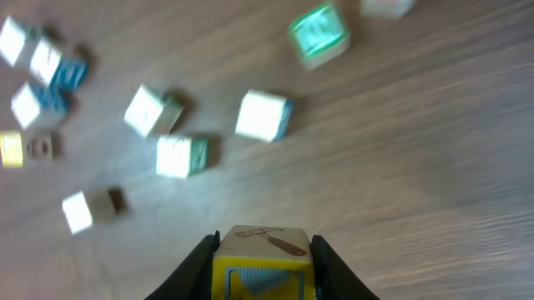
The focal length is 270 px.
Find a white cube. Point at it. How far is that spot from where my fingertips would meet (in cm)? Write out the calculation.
Where the fingertips would meet: at (263, 248), depth ≈ 9.5 cm
White cube: at (265, 107), depth ≈ 20.0 cm
Forward = object depth - fingertip depth = 20.0 - 9.5 = 10.5 cm
Right of the fingertips ≈ 0.1 cm
Down from the fingertips ≈ -6.5 cm
Total distance = sqrt(forward^2 + right^2 + down^2) = sqrt(10.5^2 + 0.1^2 + (-6.5)^2) = 12.3 cm
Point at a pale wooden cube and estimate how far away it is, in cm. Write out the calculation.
Position in the image: (88, 207)
Edge pixels: (82, 192), (94, 223)
Apparent size = sqrt((94 - 82)^2 + (223 - 192)^2) = 33 px
True size ≈ 3.2 cm
Distance from the camera = focal length * true size / apparent size = 270 * 3.2 / 33 = 26.2 cm
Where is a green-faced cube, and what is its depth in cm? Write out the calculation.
Position in the image: (182, 150)
Edge pixels: (157, 156), (207, 158)
Apparent size = sqrt((207 - 157)^2 + (158 - 156)^2) = 50 px
True size ≈ 4.2 cm
Distance from the camera = focal length * true size / apparent size = 270 * 4.2 / 50 = 22.7 cm
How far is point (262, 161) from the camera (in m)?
0.23
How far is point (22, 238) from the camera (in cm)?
32.0
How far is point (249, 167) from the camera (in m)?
0.24
